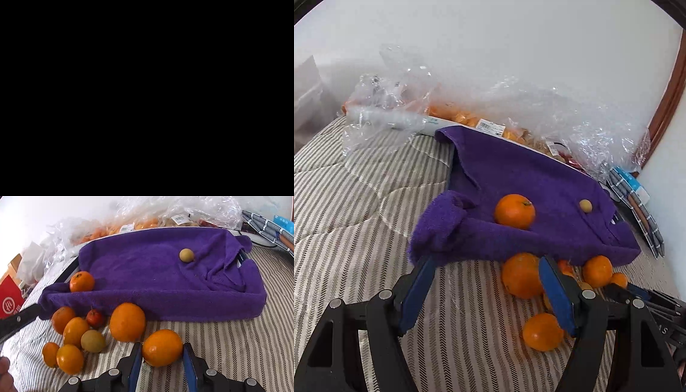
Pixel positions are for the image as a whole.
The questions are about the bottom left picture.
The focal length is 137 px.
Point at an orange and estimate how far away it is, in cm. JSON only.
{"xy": [162, 348], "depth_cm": 10.4}
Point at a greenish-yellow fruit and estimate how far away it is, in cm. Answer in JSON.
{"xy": [93, 341], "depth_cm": 12.7}
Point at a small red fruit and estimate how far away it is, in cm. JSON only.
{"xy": [95, 318], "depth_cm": 15.3}
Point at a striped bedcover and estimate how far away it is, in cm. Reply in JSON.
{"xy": [259, 360], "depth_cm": 10.6}
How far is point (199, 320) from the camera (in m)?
0.14
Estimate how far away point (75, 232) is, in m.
0.31
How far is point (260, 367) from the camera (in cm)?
10.2
